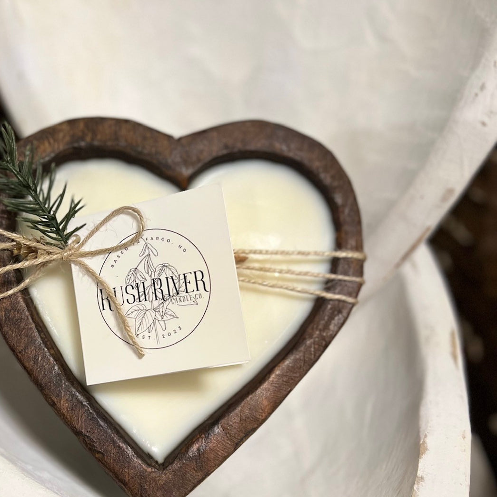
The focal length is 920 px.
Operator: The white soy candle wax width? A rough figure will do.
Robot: 121 mm.
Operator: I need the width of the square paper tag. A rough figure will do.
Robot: 67 mm.
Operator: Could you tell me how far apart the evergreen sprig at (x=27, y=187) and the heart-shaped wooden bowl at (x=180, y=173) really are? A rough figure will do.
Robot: 62 mm.
